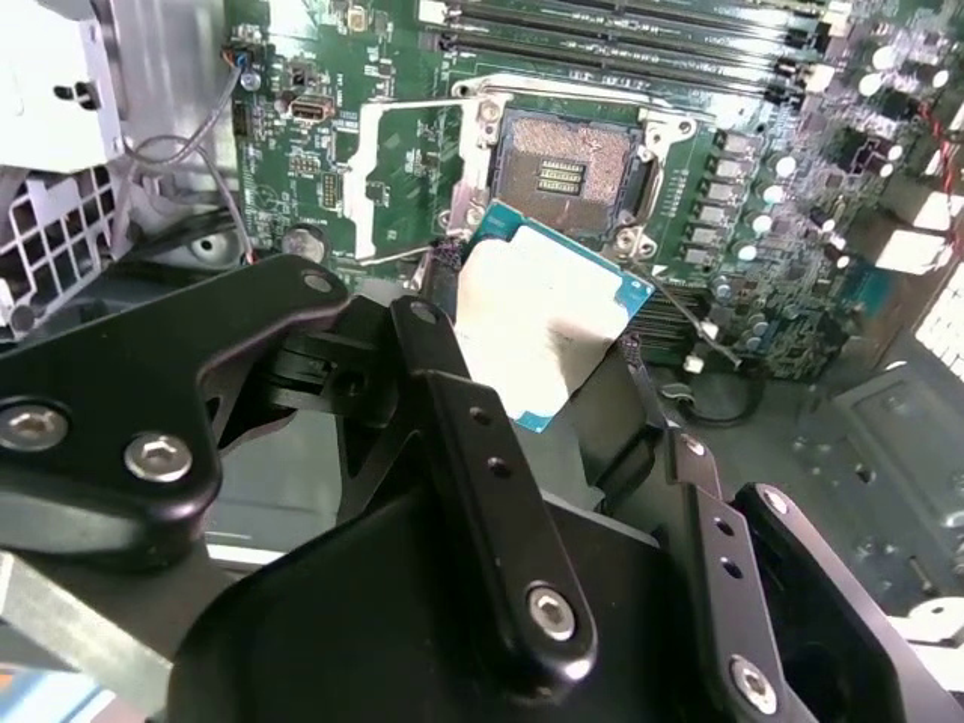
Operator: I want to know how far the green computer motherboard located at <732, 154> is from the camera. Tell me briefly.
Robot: The camera is 25.3 cm from the green computer motherboard located at <732, 154>.
